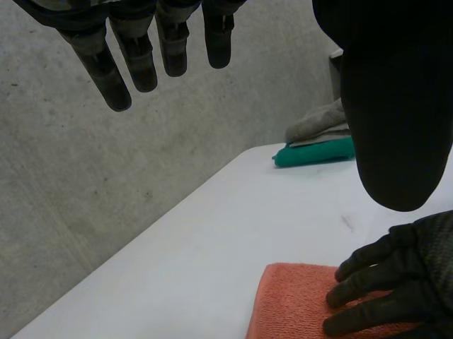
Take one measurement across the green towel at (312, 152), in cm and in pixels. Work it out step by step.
True size ≈ 4.5 cm
Endpoints: (312, 144), (314, 163)
Size in pixels = sqrt((314 - 312)^2 + (163 - 144)^2) = 19 px
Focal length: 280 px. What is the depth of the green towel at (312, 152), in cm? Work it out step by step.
Distance from the camera = focal length * true size / size in pixels = 280 * 4.5 / 19 = 66.3 cm
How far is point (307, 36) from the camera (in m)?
1.458
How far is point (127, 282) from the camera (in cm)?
53.0
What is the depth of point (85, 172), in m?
0.642
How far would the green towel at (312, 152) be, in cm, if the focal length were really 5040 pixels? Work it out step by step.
Distance from the camera = focal length * true size / size in pixels = 5040 * 4.5 / 19 = 1193.7 cm
